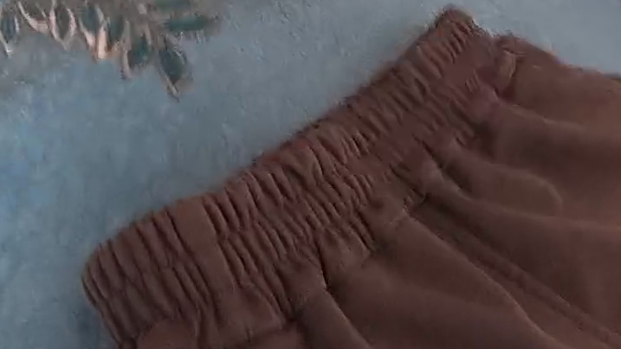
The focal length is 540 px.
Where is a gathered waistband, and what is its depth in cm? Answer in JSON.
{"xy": [228, 263], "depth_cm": 16.9}
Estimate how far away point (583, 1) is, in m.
0.37
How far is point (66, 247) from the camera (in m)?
0.16
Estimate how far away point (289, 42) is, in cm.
22.8
